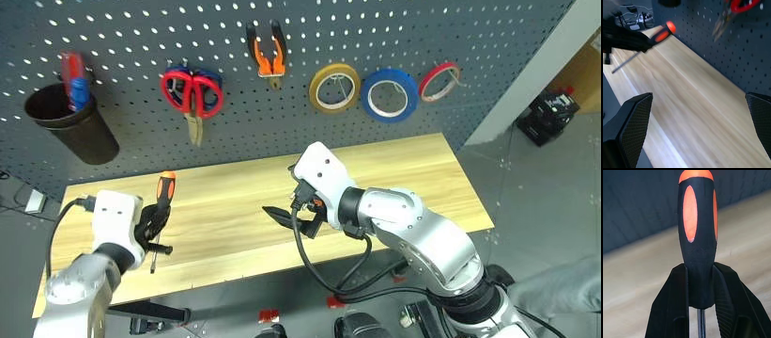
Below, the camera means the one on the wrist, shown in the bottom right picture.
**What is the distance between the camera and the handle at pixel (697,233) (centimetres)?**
~8.5 cm.

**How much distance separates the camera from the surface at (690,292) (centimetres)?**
~9.2 cm.

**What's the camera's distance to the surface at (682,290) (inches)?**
~2.7 in.

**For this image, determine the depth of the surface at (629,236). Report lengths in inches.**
~11.8 in.

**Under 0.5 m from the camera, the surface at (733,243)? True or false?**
True.

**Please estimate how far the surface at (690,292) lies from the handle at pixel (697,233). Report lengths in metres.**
~0.034 m.

